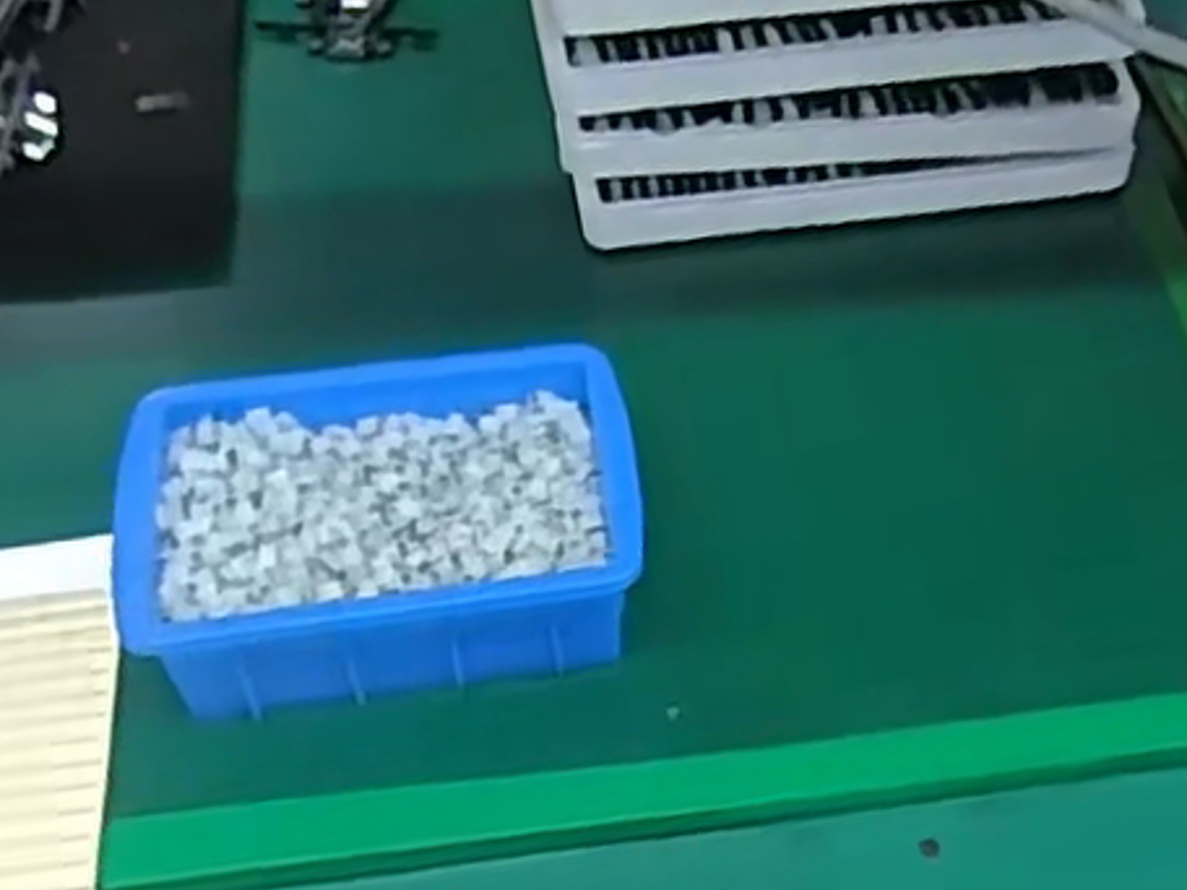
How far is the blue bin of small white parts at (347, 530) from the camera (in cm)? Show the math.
Endpoints: (113, 561), (642, 500)
Physical size ≈ 16.8 cm
Apparent size = √((642 - 113)² + (561 - 500)²) = 533 px
Focal length ≈ 1560 px
Depth = focal length · physical size / apparent size = 1560 · 16.8 / 533 = 49.2 cm
